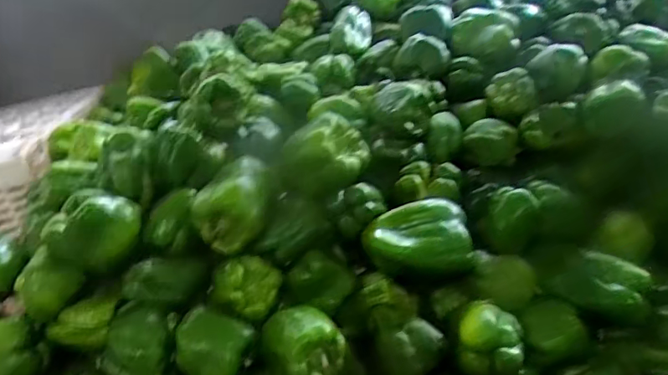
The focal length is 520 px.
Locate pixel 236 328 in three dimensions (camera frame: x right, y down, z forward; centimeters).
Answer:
(-10.1, 14.6, 53.6)

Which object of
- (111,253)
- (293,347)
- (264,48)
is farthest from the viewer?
(264,48)

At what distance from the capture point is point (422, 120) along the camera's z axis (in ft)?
2.23

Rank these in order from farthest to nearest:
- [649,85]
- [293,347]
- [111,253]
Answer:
[649,85], [111,253], [293,347]

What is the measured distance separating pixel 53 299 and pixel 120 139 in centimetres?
19.5

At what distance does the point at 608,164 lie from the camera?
0.70m

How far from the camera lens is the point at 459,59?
2.633 ft

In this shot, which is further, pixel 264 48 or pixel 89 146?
pixel 264 48

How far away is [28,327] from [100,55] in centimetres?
95.3

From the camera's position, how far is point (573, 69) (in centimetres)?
72.2

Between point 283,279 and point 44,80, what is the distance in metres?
1.03

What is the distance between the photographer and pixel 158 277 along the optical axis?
578 millimetres

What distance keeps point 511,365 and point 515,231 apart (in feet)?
0.57

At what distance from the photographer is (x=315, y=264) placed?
0.59m

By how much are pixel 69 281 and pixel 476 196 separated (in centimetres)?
49.6

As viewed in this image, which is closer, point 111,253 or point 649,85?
point 111,253

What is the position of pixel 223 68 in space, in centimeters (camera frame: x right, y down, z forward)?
(-15.7, -16.8, 73.1)

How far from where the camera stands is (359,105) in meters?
0.73

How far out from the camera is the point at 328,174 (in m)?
0.60

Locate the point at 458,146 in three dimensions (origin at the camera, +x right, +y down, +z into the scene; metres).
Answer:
(0.168, -0.056, 0.701)

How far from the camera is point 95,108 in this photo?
1.02 meters

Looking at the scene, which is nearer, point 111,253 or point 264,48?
point 111,253

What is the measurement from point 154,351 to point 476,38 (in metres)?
0.63
